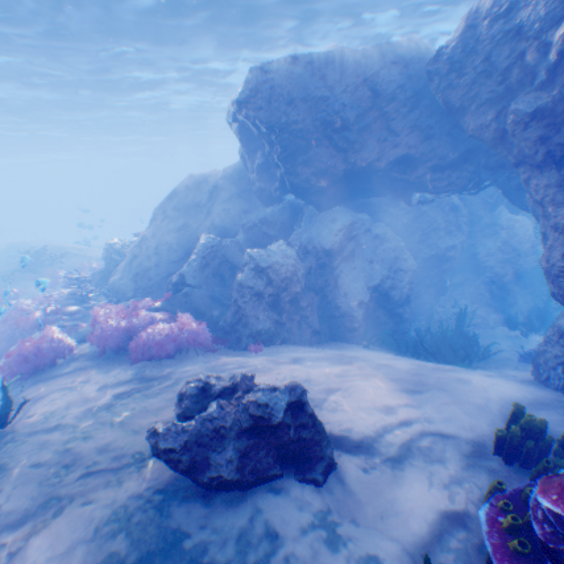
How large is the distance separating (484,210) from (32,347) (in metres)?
15.3

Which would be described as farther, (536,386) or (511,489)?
(536,386)

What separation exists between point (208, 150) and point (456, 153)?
57.6 meters

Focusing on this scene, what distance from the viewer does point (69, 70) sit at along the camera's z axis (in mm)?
22314

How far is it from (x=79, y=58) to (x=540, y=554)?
2497cm

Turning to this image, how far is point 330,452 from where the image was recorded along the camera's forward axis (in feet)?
16.9

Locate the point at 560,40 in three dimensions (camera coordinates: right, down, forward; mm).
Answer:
(4565, -3976, 6788)

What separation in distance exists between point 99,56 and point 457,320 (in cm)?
2050

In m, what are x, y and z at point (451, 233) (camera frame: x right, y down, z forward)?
(5.89, -1.71, 14.66)

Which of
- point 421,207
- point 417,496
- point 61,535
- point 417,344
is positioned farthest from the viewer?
point 421,207

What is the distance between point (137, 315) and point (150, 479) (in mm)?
5757

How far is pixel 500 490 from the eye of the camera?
454 centimetres

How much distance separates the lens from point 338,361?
27.2ft

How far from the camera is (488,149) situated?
10348 mm

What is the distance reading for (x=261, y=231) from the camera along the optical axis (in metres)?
12.6

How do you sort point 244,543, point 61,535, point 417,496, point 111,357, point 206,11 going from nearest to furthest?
point 244,543
point 61,535
point 417,496
point 111,357
point 206,11

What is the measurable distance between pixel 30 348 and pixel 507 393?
9.99 meters

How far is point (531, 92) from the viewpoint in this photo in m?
7.48

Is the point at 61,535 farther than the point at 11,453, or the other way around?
the point at 11,453

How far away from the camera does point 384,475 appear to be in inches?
204

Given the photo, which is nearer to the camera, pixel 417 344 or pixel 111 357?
pixel 111 357

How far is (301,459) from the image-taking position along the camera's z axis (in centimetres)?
511

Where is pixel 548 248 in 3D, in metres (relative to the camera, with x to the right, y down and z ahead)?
(5.32, -0.69, 8.42)
